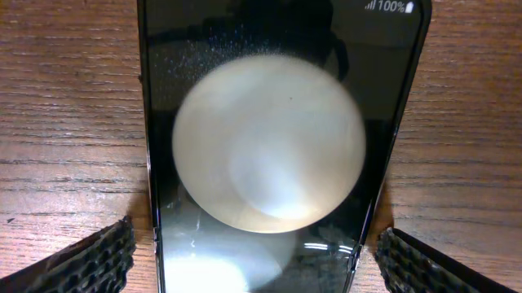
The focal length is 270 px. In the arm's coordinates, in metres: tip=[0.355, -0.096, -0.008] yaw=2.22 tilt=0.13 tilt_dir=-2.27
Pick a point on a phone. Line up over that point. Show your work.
Phone: at (357, 37)
Where the gripper would land: (259, 236)
Gap right in the picture ≈ 0.026 m
Gap up in the picture ≈ 0.068 m
Picture right, in the arm's axes = (cos(yaw), sin(yaw)) = (cos(2.22), sin(2.22)) = (-0.605, 0.797)
Picture up, in the arm's axes = (-sin(yaw), cos(yaw)) = (-0.797, -0.605)
Move = gap right × picture right + gap up × picture up = 0.026 × (-0.605, 0.797) + 0.068 × (-0.797, -0.605) = (-0.070, -0.020) m
Target = tip + move = (0.355, -0.096) + (-0.070, -0.020) = (0.285, -0.116) m
Distance to move = √((-0.070)² + (-0.020)²) = 0.073 m
Lined up before moving (within 0.02 m)? 0.073 ≥ 0.02, so no
